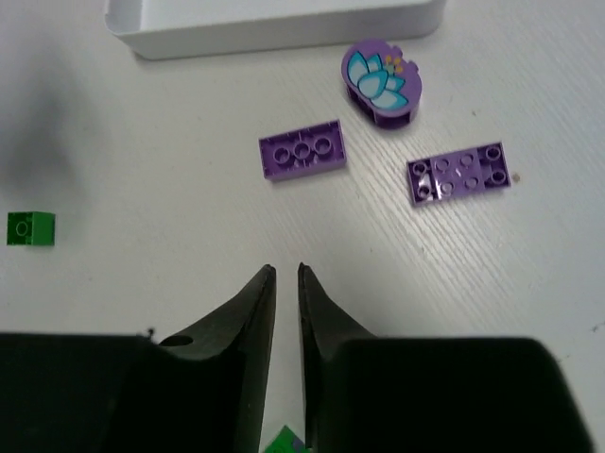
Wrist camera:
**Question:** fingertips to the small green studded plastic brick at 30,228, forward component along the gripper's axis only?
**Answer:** 5.3 inches

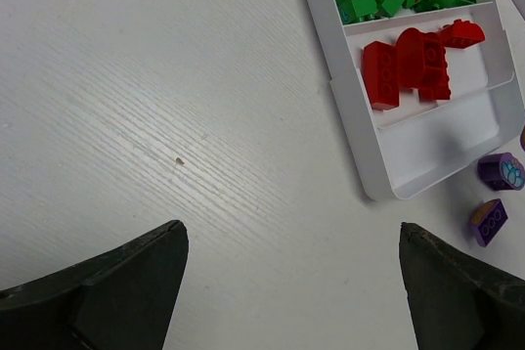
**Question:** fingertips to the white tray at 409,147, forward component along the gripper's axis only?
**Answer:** 9.2 inches

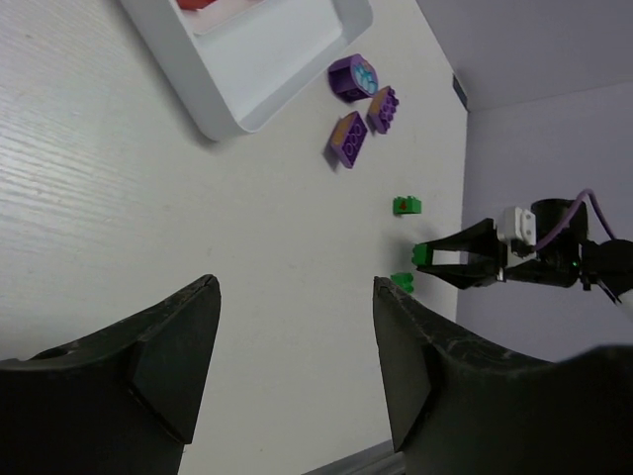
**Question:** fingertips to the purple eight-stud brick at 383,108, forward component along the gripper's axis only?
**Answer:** 14.8 inches

